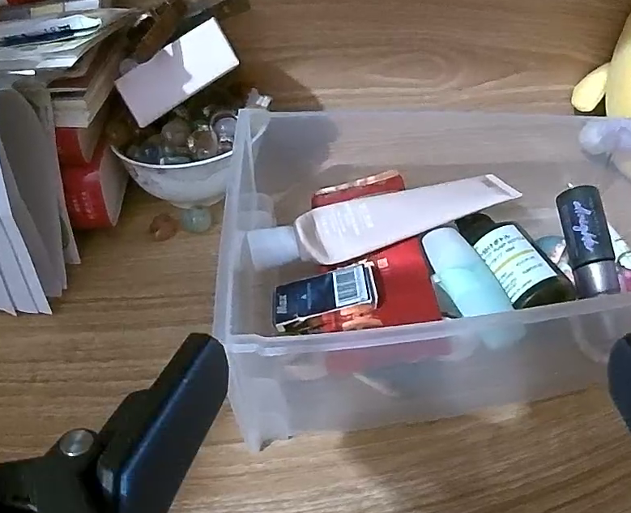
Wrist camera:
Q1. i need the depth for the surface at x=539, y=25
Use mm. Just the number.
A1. 351

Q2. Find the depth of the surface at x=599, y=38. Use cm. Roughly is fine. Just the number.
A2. 36

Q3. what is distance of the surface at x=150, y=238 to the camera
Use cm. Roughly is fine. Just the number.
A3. 31

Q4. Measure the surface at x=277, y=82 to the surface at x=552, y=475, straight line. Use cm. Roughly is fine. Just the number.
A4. 32

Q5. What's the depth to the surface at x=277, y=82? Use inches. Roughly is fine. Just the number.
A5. 14

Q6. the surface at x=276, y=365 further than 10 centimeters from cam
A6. yep

